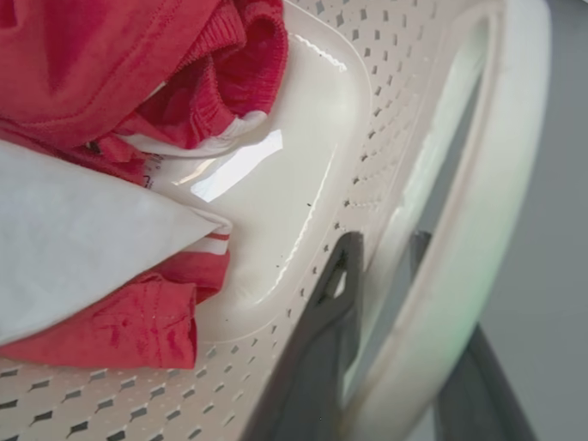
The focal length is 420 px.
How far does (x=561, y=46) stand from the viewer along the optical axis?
1.313 feet

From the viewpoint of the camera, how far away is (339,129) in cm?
26.2

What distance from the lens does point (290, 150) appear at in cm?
26.1

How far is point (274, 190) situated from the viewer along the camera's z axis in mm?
259

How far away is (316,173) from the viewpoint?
26.2 cm

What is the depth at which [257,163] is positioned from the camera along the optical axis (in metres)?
0.26

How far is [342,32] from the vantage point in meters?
0.24
